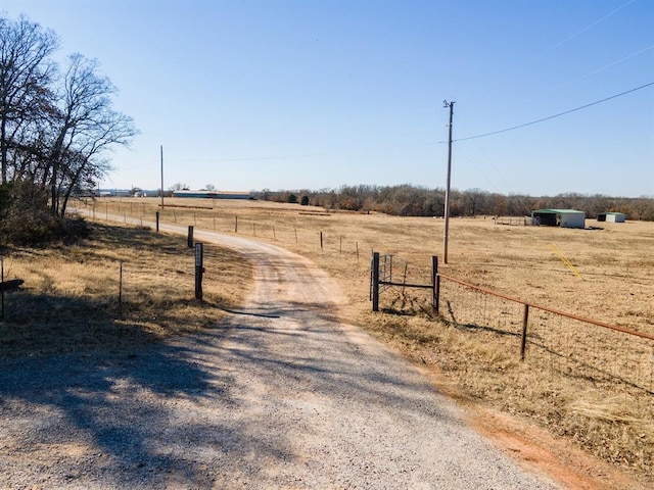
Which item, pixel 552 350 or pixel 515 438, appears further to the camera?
pixel 552 350

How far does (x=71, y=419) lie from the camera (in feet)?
18.6

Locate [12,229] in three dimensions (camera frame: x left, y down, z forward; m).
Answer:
(15.24, -0.77, 21.02)

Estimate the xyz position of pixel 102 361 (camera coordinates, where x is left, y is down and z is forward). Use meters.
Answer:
(4.06, 2.12, 7.85)

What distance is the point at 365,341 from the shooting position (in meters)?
10.1

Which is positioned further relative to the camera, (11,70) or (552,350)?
(11,70)

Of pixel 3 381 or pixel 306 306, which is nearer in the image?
pixel 3 381

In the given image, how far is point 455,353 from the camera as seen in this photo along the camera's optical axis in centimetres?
955

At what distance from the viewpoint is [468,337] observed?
1074 cm

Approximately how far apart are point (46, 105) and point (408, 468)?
3041 cm

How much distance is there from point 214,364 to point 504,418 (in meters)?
5.00

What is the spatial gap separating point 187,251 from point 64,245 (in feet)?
21.1

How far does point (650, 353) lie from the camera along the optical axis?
36.6 feet

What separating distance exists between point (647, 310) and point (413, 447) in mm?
15784

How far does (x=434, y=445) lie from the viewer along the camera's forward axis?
5520 mm

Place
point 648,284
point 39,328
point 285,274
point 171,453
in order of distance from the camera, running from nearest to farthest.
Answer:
point 171,453 < point 39,328 < point 285,274 < point 648,284

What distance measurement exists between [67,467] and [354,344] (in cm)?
621

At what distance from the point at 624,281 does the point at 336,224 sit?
142ft

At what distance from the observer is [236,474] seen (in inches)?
184

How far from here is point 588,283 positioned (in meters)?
23.2

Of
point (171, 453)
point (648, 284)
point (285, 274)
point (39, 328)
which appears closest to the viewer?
point (171, 453)

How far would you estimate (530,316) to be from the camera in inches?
569

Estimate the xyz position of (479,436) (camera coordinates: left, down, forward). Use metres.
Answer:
(-2.07, 2.59, 5.86)
